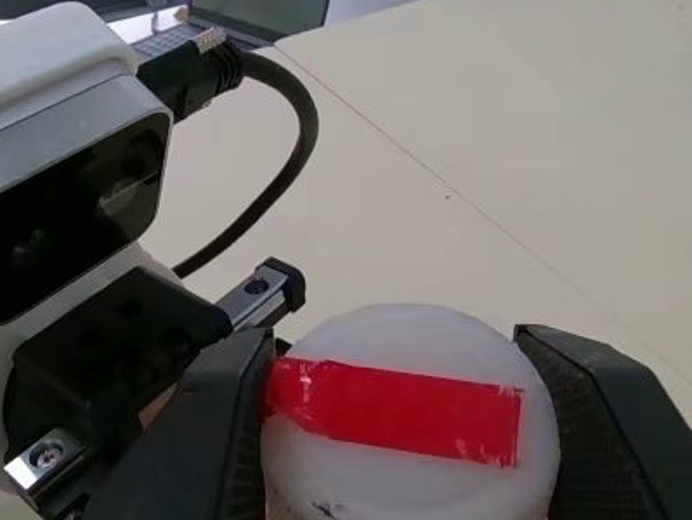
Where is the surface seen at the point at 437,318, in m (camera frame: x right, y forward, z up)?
(0.013, 0.096, -0.008)

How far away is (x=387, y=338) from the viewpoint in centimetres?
9.3

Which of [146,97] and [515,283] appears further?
[515,283]

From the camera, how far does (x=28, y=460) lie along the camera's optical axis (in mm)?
127

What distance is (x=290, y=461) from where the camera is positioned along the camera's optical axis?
0.266 ft

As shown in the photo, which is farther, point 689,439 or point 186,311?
point 186,311

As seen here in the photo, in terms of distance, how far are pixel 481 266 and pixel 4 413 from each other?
0.934 ft

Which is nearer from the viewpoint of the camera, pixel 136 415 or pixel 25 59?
pixel 25 59

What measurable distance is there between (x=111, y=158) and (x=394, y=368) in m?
0.061

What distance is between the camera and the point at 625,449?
68 mm

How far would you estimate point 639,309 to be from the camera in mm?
345

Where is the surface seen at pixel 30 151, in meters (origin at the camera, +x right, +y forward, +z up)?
(-0.047, 0.101, 0.016)

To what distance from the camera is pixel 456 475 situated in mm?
78

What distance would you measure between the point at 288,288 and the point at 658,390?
0.352ft

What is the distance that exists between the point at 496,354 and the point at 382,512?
2.6 centimetres

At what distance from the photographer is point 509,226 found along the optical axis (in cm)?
41.1

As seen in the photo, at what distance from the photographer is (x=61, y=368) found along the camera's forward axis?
0.133 metres

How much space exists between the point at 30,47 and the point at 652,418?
104 millimetres

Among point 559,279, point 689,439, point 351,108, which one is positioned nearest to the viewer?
point 689,439

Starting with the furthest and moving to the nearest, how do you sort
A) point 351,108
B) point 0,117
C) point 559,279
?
point 351,108, point 559,279, point 0,117

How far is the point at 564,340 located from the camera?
92 millimetres

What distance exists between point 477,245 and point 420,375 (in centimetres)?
32.5

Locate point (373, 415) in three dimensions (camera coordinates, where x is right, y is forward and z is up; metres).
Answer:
(0.003, 0.081, -0.019)
